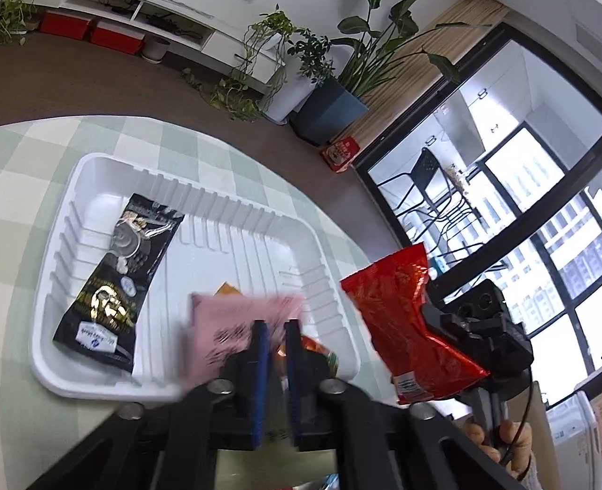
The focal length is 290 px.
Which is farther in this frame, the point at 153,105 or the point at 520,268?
the point at 520,268

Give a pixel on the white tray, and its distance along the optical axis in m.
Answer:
(64, 260), 0.148 m

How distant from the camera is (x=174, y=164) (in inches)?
12.30

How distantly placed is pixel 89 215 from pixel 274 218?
0.659ft

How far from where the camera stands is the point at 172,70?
151.2 centimetres

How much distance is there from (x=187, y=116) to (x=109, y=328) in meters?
1.442

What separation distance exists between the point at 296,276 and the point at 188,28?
192.6 centimetres

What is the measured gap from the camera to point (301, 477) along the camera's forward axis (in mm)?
184

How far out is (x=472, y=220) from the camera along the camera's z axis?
3090mm

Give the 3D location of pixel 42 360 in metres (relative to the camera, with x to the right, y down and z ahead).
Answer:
(-0.133, 0.060, 0.097)

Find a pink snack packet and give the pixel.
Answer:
(233, 330)

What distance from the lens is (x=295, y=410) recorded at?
0.069 meters

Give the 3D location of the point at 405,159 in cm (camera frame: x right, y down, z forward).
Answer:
(108.7, -88.1, 277.5)

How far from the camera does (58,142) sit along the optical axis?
0.206 m

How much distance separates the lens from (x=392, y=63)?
6.218 ft

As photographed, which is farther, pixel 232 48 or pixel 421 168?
pixel 421 168

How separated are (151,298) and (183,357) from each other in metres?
0.052

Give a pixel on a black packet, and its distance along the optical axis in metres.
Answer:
(120,283), 0.171 metres

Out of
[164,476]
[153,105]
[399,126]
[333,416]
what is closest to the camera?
[164,476]

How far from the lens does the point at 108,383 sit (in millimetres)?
132
